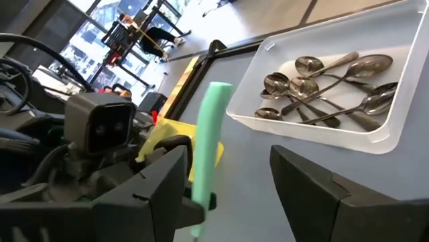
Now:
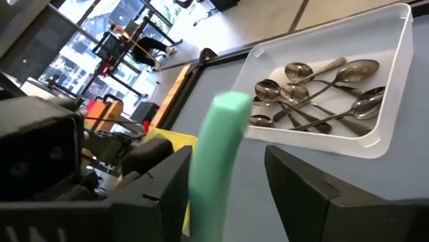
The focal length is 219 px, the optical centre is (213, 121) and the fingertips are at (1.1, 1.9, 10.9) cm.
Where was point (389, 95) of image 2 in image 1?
[401, 91]
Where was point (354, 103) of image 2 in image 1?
[364, 98]
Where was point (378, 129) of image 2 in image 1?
[388, 125]
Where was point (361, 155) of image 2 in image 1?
[369, 150]
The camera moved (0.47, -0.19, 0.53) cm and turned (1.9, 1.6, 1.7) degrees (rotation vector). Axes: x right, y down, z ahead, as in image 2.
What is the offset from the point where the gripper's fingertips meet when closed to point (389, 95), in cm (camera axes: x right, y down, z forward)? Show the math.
Same point in image 1: (401, 91)
Lens distortion: small
With the camera's turn undone = (401, 91) rotated by (-1.9, -1.6, -1.7) degrees = (389, 94)
Shift in y = 94 − 95 = -1 px, too small to triangulate
Depth ≈ 22.3 cm
Right of the camera ≈ 18.2 cm
Down from the camera ≈ -2.6 cm
From the fingertips = (right, down, depth) − fingertips = (18.2, -2.6, 22.3) − (1.1, 1.9, 10.9) = (17.1, -4.5, 11.4) cm
Between the fingers? no
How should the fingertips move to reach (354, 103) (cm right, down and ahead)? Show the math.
Same point in image 1: (364, 98)
Lens distortion: small
With the camera's turn undone = (364, 98) rotated by (-1.9, -1.6, -1.7) degrees = (354, 101)
Shift in y = 101 − 103 = -2 px, too small to triangulate
Depth ≈ 29.2 cm
Right of the camera = (x − centre x) × depth ÷ focal length = (354 − 213) × 29.2 ÷ 219 = 18.8 cm
Down from the camera = (y − centre y) × depth ÷ focal length = (103 − 121) × 29.2 ÷ 219 = -2.4 cm
From the fingertips = (right, down, depth) − fingertips = (18.8, -2.4, 29.2) − (1.1, 1.9, 10.9) = (17.7, -4.3, 18.3) cm
Between the fingers? no
